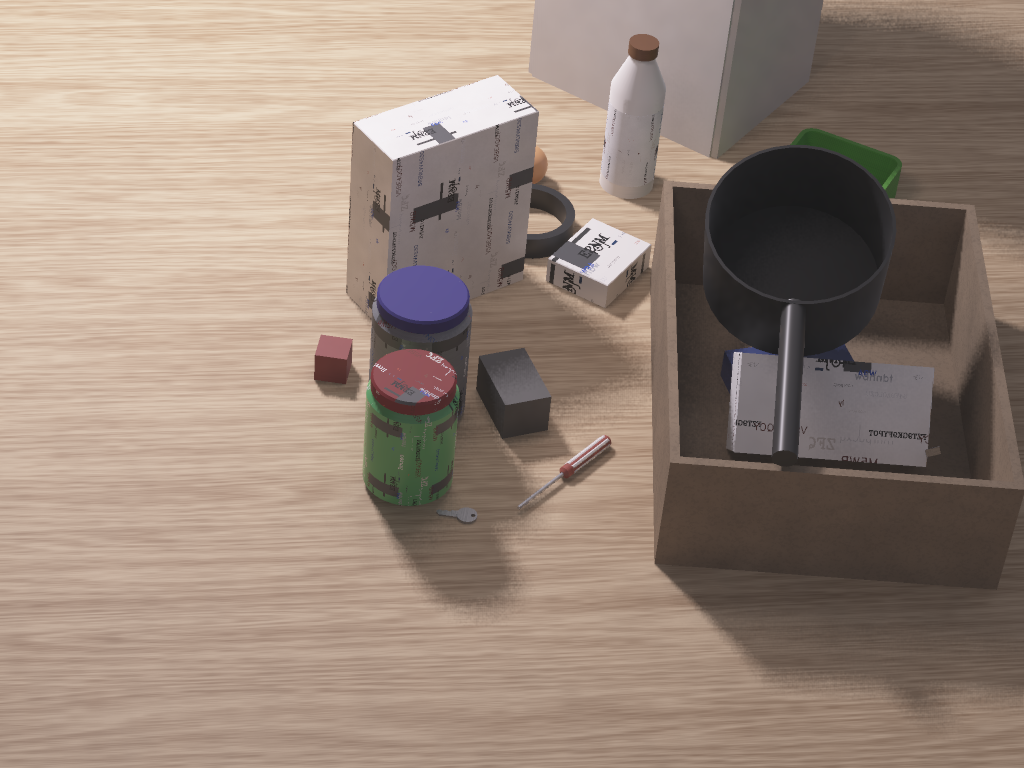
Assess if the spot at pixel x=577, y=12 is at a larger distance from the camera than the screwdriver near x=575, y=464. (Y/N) Y.
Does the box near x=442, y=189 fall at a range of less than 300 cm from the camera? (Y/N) Y.
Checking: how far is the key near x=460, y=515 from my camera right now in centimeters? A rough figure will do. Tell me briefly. 220 cm, roughly.
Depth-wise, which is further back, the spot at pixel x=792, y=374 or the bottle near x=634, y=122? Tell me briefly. Probably the bottle near x=634, y=122.
